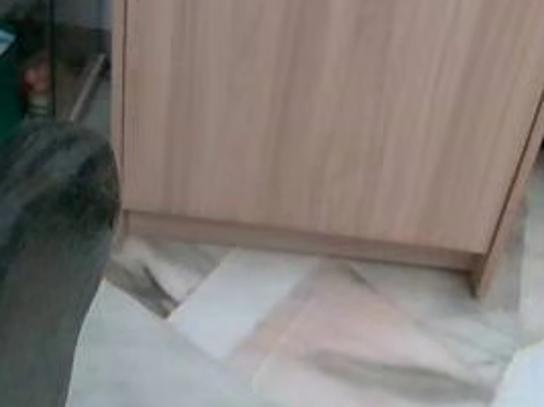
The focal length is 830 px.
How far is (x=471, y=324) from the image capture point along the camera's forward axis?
1.18 meters

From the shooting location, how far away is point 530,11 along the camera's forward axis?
0.95 meters

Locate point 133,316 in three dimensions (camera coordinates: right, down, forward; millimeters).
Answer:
(-183, 147, 1109)

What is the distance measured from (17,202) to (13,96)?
3.948ft

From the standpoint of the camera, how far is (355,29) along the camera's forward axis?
978mm

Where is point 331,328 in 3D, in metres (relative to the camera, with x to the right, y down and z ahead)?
(0.081, 0.167, 1.139)

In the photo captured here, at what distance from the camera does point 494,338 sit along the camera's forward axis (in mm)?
1162

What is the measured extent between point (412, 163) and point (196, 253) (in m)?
0.35

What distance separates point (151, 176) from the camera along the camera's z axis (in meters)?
1.12

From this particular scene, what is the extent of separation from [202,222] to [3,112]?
0.33 m

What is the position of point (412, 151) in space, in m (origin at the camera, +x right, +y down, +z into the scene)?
(0.184, -0.070, 1.078)

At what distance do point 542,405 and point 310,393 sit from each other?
0.30 metres

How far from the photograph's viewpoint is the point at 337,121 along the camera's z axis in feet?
3.46

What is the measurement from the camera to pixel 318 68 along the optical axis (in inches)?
39.76

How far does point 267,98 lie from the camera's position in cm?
104.0

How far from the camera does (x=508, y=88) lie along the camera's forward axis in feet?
3.33
